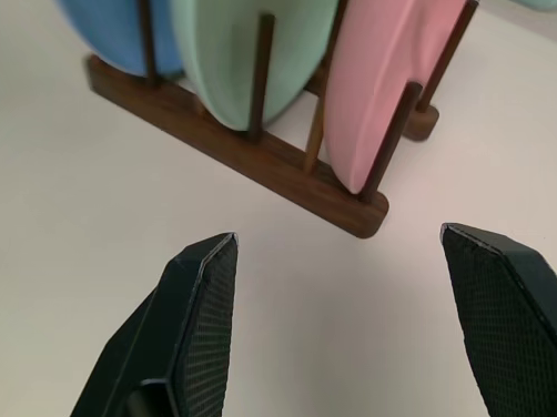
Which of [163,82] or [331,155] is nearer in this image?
[331,155]

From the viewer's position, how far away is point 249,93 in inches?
9.87

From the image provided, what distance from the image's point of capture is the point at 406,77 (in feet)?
0.621

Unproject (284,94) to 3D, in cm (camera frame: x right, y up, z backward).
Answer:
(0.4, 7.6, -29.5)

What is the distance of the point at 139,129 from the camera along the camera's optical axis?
0.941 ft

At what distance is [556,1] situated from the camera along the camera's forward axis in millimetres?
484

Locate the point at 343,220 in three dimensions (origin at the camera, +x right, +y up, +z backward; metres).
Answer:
(0.037, -0.007, -0.251)

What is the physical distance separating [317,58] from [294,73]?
0.077ft

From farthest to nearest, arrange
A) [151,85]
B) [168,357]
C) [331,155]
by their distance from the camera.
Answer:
[151,85]
[331,155]
[168,357]

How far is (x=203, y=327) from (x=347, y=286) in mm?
171

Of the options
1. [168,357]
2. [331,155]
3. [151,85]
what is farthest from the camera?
[151,85]

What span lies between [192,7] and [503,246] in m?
0.142

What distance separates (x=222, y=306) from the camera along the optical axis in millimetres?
81

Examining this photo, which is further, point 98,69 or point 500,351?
point 98,69

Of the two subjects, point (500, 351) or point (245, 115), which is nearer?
point (500, 351)

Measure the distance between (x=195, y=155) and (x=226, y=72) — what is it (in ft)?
0.232

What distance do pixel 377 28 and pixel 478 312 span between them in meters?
0.096

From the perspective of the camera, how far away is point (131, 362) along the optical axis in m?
0.061

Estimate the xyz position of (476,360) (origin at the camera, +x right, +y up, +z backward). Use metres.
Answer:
(0.038, -0.029, -0.081)

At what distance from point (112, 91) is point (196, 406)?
10.15 inches

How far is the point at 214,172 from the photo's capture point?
27.4 centimetres

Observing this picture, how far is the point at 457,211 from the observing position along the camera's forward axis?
0.271 m

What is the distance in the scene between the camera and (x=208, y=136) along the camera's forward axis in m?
0.264
